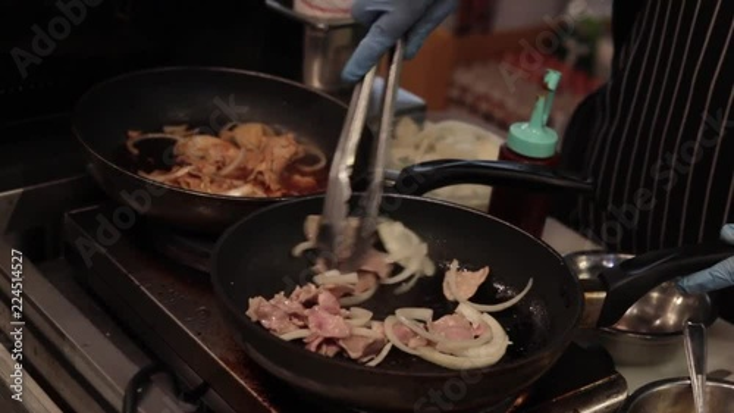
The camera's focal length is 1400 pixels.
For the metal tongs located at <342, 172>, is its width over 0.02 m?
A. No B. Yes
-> B
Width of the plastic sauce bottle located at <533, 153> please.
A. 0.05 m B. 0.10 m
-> A
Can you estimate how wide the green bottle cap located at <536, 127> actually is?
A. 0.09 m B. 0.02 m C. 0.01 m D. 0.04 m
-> D
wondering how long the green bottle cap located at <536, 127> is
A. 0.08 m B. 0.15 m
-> A
